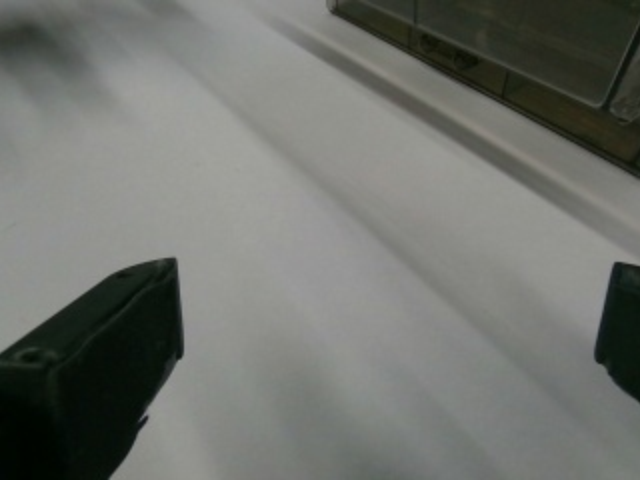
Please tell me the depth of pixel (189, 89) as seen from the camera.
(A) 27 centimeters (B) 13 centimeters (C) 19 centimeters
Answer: A
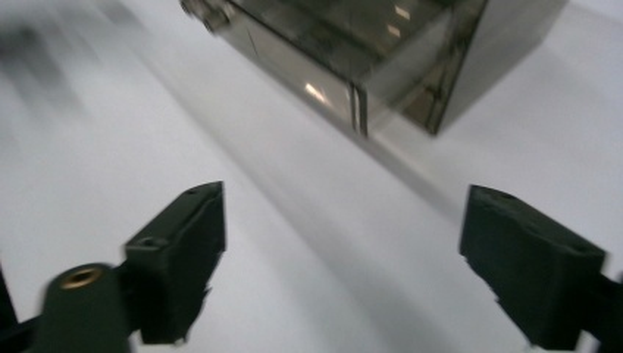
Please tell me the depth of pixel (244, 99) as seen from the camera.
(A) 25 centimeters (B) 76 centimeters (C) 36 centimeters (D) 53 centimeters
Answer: A
